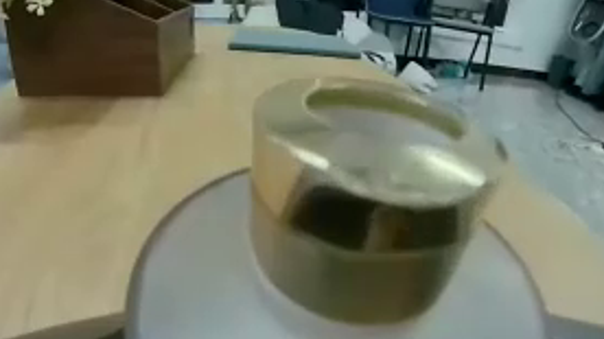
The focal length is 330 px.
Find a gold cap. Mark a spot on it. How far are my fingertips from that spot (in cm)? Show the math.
Where the fingertips would meet: pixel (335, 289), depth ~ 11.0 cm
Gold cap: pixel (395, 230), depth ~ 6.2 cm
Forward = object depth - fingertip depth = 6.2 - 11.0 = -4.8 cm
Right of the fingertips ~ 0.8 cm
Down from the fingertips ~ -3.5 cm
Total distance = sqrt(forward**2 + right**2 + down**2) = sqrt((-4.8)**2 + 0.8**2 + (-3.5)**2) = 6.0 cm
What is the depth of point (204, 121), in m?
0.258
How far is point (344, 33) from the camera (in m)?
1.935
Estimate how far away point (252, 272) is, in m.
0.070
